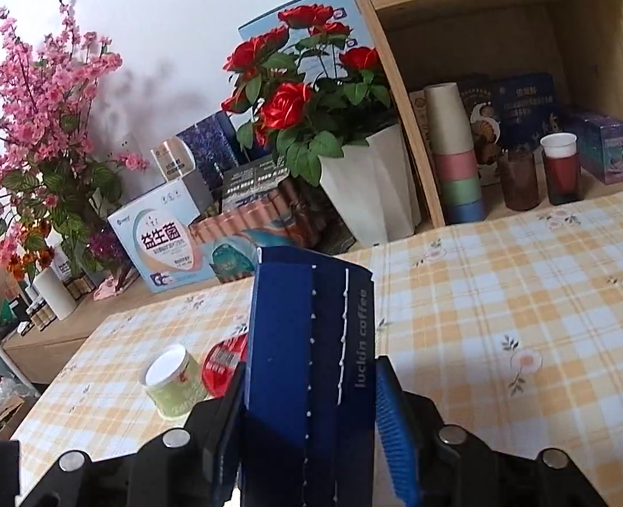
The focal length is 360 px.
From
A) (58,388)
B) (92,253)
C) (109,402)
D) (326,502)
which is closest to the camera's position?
(326,502)

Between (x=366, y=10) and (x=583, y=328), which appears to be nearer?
(x=583, y=328)

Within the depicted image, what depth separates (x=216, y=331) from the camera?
509 millimetres

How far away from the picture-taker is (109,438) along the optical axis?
366 millimetres

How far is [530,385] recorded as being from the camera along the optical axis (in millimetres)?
235

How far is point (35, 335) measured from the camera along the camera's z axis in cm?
112.0

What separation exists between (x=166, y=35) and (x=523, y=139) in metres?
0.946

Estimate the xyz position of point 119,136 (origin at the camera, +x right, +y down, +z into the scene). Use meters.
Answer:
(-0.619, -0.390, 0.995)

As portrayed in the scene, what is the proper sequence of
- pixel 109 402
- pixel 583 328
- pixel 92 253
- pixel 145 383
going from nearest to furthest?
pixel 583 328
pixel 145 383
pixel 109 402
pixel 92 253

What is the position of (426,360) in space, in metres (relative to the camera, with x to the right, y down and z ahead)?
(0.108, 0.099, 0.311)

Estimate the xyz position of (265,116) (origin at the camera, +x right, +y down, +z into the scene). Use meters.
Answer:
(-0.062, -0.188, 0.463)

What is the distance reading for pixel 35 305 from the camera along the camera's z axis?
1.120 meters

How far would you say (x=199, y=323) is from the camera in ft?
1.830

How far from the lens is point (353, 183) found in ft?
1.774

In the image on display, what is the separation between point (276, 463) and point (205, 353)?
1.339 feet

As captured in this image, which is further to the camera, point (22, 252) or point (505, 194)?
point (22, 252)

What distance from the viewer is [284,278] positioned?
11.1 centimetres

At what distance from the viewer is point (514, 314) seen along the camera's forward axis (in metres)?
0.313

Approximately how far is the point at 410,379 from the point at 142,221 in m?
0.696

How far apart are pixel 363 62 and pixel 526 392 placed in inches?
18.56

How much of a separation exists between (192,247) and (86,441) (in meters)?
0.478

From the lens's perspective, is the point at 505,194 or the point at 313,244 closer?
the point at 505,194

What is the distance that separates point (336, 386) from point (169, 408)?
33.8 centimetres
